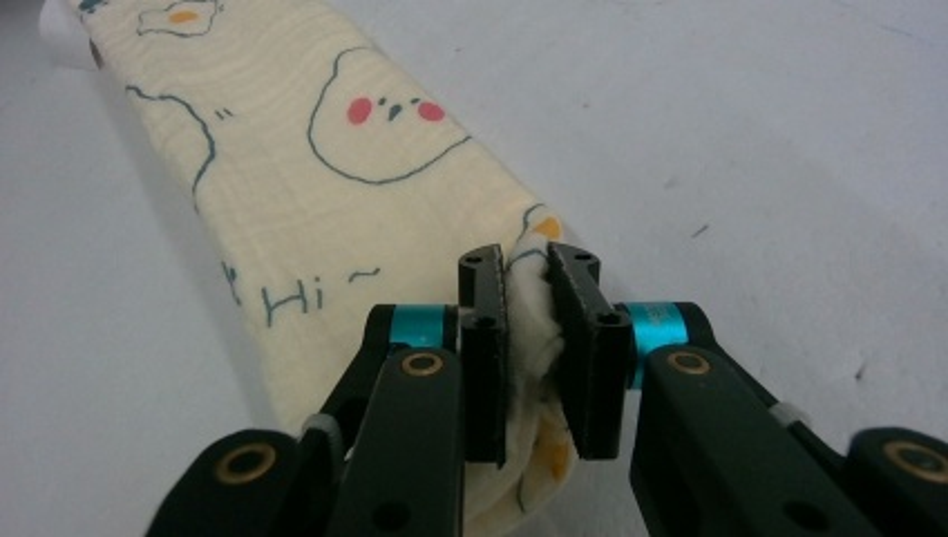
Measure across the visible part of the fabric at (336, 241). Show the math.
Actual size ≈ 7.5 cm
Edges: (234, 293), (496, 163)
Size in pixels = √((496 − 234)² + (293 − 163)²) = 292 px
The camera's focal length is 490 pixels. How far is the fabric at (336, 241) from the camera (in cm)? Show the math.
Distance from the camera = focal length × actual size / size in pixels = 490 × 7.5 / 292 = 12.6 cm
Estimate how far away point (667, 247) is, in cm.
11.5
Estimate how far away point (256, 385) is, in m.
0.124
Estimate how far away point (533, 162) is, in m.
0.134
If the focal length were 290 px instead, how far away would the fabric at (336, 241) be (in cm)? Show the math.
Distance from the camera = focal length × actual size / size in pixels = 290 × 7.5 / 292 = 7.4 cm
